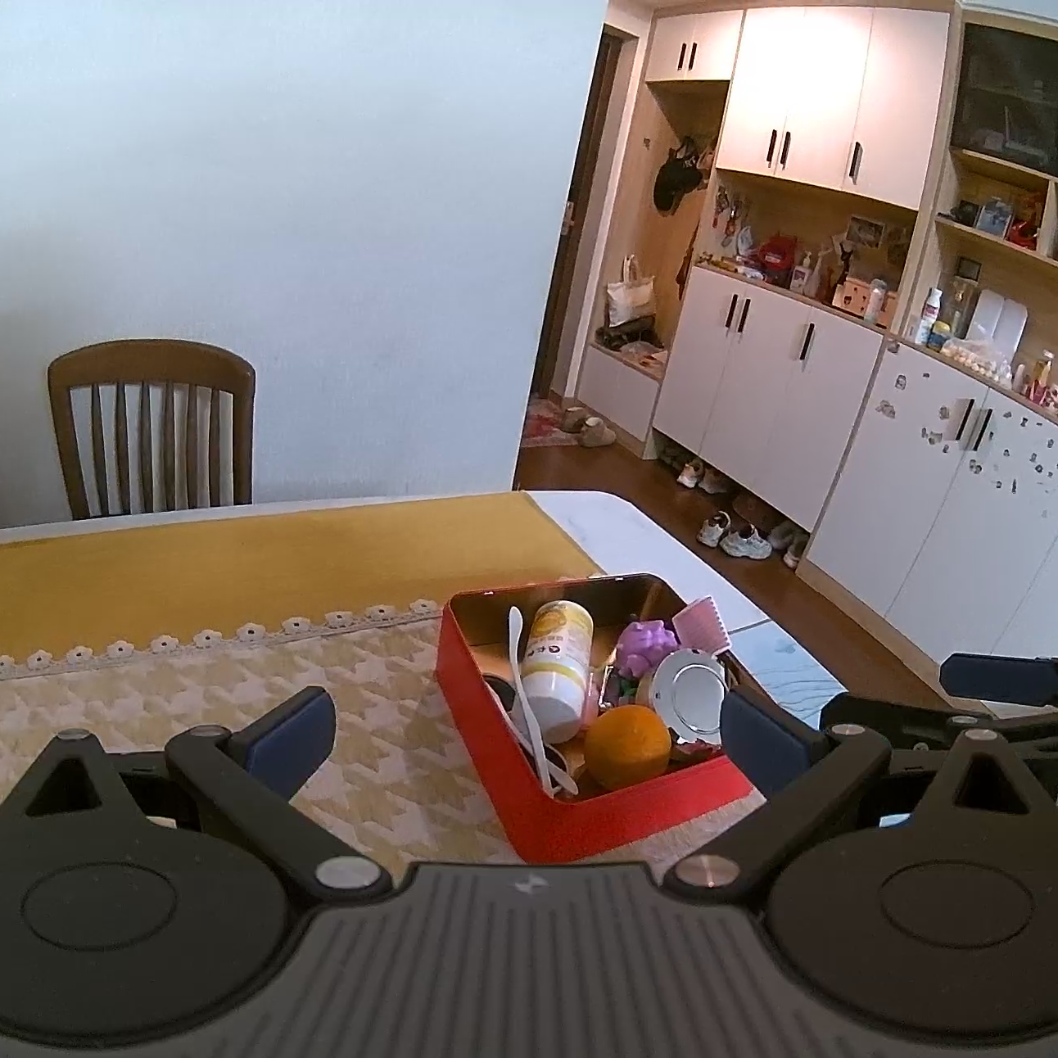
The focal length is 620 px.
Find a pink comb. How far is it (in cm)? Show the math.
Position in the image: (703, 623)
Opposite edges: (688, 604), (710, 655)
Apparent size = √((710 - 688)² + (655 - 604)²) = 56 px
Physical size ≈ 4.1 cm
Distance from the camera = focal length × physical size / apparent size = 620 × 4.1 / 56 = 45.4 cm
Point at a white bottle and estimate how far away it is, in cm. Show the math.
Position in the image: (556, 664)
Opposite edges: (519, 668), (590, 675)
Apparent size = √((590 - 519)² + (675 - 668)²) = 71 px
Physical size ≈ 4.7 cm
Distance from the camera = focal length × physical size / apparent size = 620 × 4.7 / 71 = 41.0 cm
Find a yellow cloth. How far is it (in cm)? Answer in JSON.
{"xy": [208, 566], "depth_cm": 48.1}
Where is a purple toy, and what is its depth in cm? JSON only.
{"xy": [646, 644], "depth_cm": 43.0}
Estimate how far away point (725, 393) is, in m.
2.40
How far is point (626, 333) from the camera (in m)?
3.05
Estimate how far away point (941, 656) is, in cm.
170.0
